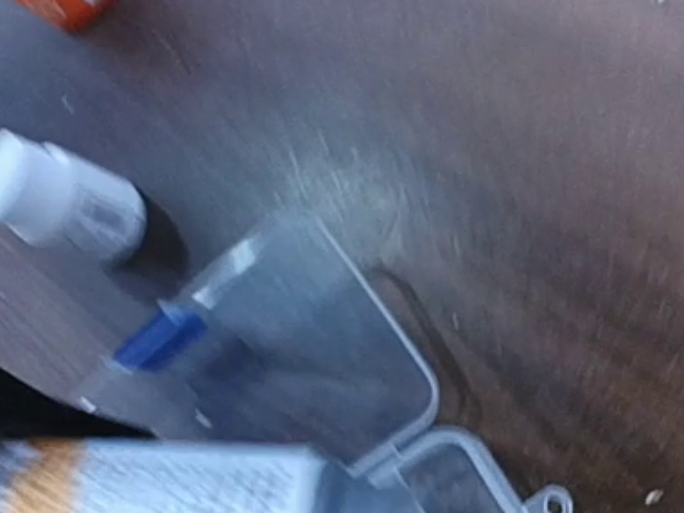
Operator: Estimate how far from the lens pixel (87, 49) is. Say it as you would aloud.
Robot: twenty-seven centimetres
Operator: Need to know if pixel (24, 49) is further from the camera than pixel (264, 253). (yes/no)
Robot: yes
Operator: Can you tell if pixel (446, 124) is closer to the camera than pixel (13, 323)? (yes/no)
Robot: yes
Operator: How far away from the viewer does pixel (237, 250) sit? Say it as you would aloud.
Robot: twenty centimetres
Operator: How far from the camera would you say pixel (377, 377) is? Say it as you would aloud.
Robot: seventeen centimetres
